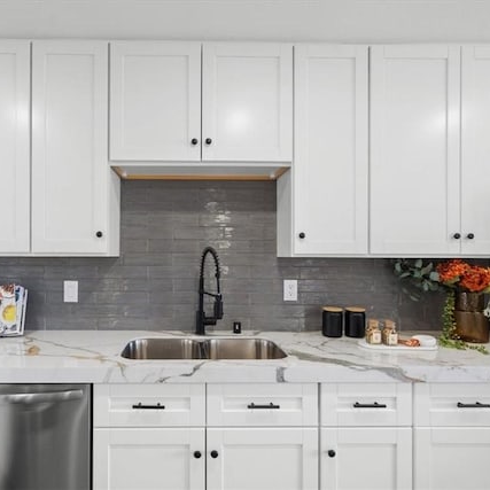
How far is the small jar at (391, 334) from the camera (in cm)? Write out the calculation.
Endpoints: (390, 319), (390, 345)
Actual span ≈ 12.2 cm
Span in the image = 345 - 319 = 26 px
Focal length ≈ 390 px
Depth = focal length * actual span / span in the image = 390 * 12.2 / 26 = 183.0 cm
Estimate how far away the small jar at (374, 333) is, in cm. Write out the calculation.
Endpoints: (373, 319), (373, 344)
Actual span ≈ 12.1 cm
Span in the image = 344 - 319 = 25 px
Depth = focal length * actual span / span in the image = 390 * 12.1 / 25 = 188.8 cm
